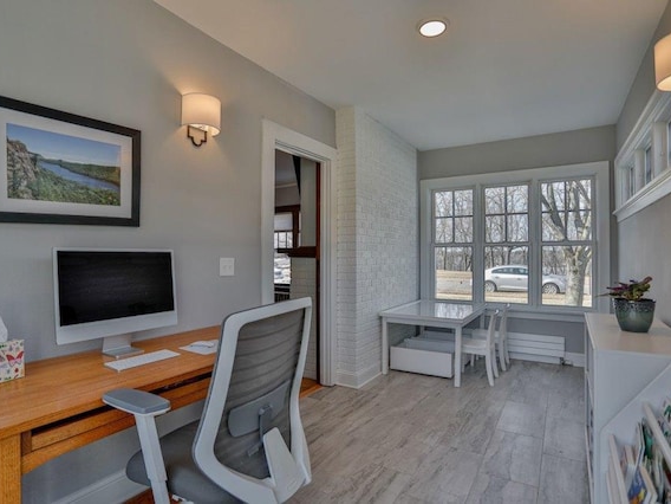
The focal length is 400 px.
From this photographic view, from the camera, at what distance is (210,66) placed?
8.43 ft

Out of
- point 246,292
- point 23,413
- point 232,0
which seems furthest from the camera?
point 246,292

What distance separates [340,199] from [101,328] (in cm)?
247

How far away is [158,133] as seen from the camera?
7.40 feet

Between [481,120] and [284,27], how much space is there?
246 centimetres

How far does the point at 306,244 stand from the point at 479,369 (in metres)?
2.29

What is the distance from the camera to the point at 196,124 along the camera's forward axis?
234 centimetres

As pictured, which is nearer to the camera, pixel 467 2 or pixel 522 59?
pixel 467 2

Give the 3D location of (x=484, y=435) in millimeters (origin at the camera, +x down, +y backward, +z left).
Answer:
(1266, -2741, -1029)

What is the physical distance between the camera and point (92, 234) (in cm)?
195

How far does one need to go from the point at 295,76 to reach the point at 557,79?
2.07 metres

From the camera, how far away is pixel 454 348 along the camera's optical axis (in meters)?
4.13

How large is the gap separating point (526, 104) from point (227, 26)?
2.73 metres

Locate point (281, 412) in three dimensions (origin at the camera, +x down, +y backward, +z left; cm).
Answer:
(61, -152, 21)

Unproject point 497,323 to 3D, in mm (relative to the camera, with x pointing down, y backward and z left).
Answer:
(806, -4486, -1830)

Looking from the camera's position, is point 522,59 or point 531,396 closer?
point 522,59

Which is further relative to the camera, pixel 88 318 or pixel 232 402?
pixel 88 318

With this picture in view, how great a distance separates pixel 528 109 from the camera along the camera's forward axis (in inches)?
150

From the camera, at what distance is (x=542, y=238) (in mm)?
4695

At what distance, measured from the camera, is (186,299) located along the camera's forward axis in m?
2.39

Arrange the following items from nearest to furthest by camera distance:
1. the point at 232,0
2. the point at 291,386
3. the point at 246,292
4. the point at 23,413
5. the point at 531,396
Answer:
the point at 23,413 → the point at 291,386 → the point at 232,0 → the point at 246,292 → the point at 531,396

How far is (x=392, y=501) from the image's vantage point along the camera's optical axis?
6.67 ft

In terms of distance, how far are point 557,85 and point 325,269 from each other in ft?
8.22
